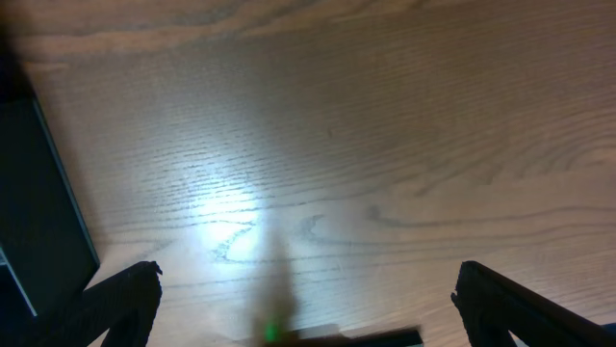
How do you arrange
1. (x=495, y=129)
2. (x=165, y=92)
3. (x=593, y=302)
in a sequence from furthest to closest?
1. (x=593, y=302)
2. (x=495, y=129)
3. (x=165, y=92)

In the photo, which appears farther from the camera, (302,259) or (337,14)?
(302,259)

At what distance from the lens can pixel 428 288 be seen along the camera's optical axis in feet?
1.275

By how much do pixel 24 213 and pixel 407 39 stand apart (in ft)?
1.118

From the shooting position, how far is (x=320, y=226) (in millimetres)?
338

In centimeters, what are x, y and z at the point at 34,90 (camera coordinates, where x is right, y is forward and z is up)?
(-22.6, 25.8, 6.8)

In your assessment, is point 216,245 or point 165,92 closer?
point 165,92

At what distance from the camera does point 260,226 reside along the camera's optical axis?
33.2cm

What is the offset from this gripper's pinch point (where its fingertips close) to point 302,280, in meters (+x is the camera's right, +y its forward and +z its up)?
(-0.003, 0.272, -0.093)

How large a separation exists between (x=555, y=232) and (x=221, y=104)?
40.6 cm

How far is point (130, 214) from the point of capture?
0.313 m

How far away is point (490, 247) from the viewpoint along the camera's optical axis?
0.370 meters

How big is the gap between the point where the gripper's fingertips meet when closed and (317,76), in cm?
21.4

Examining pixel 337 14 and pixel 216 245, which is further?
pixel 216 245

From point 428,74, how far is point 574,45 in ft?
0.443

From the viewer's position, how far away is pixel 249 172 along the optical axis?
305 mm

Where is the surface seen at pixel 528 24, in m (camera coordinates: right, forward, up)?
(0.195, 0.269, 0.128)

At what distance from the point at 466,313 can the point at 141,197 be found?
0.300 metres

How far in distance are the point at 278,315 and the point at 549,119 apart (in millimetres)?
368

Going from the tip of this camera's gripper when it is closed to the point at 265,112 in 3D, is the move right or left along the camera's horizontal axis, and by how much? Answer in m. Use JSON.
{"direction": "left", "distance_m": 0.036}

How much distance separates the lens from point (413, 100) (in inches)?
11.37

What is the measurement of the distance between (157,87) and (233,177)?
10.4 centimetres

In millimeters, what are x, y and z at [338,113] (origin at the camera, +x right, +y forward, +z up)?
(30, 288, 54)

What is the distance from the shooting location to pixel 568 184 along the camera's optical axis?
1.123 ft

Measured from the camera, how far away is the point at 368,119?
0.959ft

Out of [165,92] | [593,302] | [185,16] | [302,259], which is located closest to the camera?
[185,16]

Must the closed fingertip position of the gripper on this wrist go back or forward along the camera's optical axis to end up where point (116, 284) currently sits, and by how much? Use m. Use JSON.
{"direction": "back", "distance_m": 0.019}
